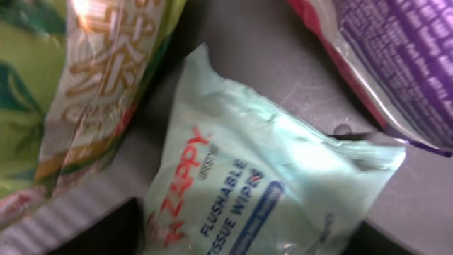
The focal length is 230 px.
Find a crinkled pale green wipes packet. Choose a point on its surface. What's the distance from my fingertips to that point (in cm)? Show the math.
Where the fingertips would meet: pixel (225, 209), depth ≈ 9.5 cm
Crinkled pale green wipes packet: pixel (265, 188), depth ≈ 6.9 cm
Forward = object depth − fingertip depth = 6.9 − 9.5 = -2.6 cm
Right of the fingertips ≈ 1.2 cm
Down from the fingertips ≈ -1.6 cm
Distance = √(forward² + right² + down²) = √((-2.6)² + 1.2² + (-1.6)²) = 3.3 cm
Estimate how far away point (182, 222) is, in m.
0.07
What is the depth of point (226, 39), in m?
0.09
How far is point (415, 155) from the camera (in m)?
0.09
